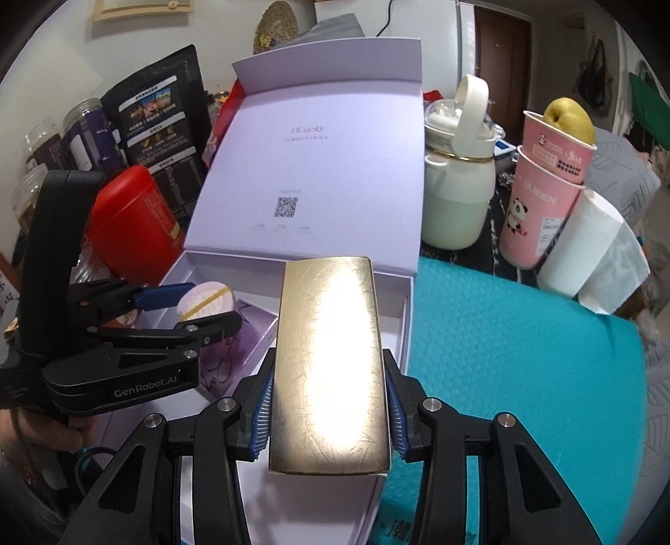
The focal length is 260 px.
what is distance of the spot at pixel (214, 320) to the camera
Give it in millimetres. About 154 millimetres from the camera.
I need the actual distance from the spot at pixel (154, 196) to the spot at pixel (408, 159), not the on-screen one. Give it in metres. Best guess: 0.250 metres.
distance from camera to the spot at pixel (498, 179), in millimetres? Somewhere near 364 millimetres.
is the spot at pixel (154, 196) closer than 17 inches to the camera yes
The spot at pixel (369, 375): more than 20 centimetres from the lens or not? no
